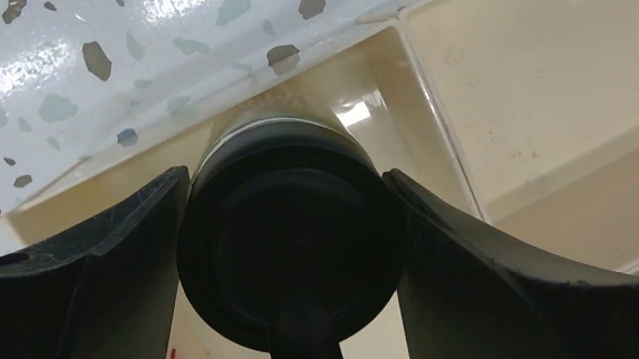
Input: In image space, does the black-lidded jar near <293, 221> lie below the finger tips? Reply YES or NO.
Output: YES
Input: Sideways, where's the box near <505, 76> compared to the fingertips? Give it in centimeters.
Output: right: 12.0
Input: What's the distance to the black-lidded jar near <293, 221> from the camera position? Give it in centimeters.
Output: 10.6
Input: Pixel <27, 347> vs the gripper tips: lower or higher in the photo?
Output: lower
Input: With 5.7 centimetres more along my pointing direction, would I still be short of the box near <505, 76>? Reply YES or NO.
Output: YES
